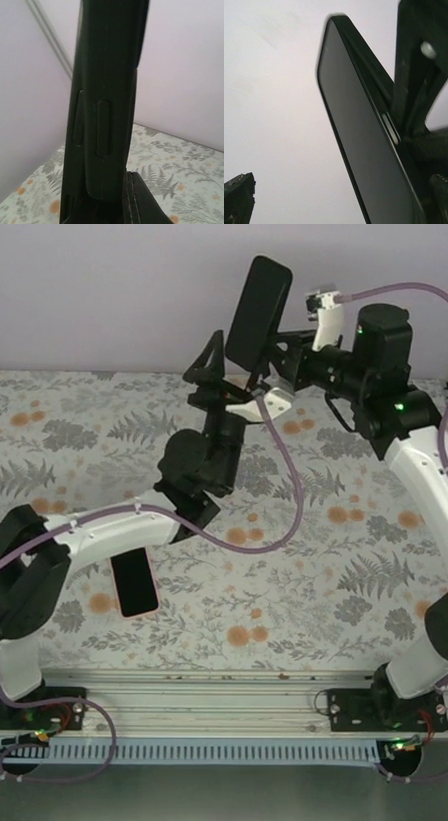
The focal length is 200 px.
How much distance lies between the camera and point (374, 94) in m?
0.12

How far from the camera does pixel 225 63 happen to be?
0.46 meters

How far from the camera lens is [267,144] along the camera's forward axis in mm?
468

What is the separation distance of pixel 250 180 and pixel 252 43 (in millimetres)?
428

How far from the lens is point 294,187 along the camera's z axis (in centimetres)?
46.4

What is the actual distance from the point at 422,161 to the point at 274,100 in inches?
16.22

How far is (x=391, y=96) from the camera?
0.354 feet

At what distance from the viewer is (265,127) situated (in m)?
0.47

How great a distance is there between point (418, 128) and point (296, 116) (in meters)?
0.38

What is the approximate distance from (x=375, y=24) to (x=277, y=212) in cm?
47.5

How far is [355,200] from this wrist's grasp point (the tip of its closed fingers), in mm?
387

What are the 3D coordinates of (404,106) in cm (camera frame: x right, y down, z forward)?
(3.1, -0.2, 9.3)

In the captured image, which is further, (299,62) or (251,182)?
(299,62)

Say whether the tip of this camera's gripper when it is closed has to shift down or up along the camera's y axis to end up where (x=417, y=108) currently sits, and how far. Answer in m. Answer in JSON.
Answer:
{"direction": "up", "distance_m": 0.036}

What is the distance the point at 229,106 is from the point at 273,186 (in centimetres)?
20.9

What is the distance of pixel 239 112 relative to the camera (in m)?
0.46

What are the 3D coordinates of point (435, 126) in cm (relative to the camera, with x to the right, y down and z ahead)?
(21.0, 3.0, 42.3)

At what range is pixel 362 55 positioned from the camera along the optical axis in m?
0.13

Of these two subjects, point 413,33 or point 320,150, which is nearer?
point 413,33

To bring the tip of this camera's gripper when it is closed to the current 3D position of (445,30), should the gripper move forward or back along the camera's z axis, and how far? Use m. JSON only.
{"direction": "back", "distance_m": 0.035}

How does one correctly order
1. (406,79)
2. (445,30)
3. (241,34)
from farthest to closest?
(241,34)
(406,79)
(445,30)

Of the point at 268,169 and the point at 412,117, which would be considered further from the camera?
the point at 268,169

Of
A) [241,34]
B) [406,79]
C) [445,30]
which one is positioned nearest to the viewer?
[445,30]

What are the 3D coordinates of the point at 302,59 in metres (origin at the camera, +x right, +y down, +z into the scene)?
(-0.075, -0.118, 0.450)

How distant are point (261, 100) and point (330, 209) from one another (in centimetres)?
29.2

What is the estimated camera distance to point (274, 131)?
18.33 inches

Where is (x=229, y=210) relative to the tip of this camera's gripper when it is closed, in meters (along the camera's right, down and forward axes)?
(-0.043, 0.003, -0.019)
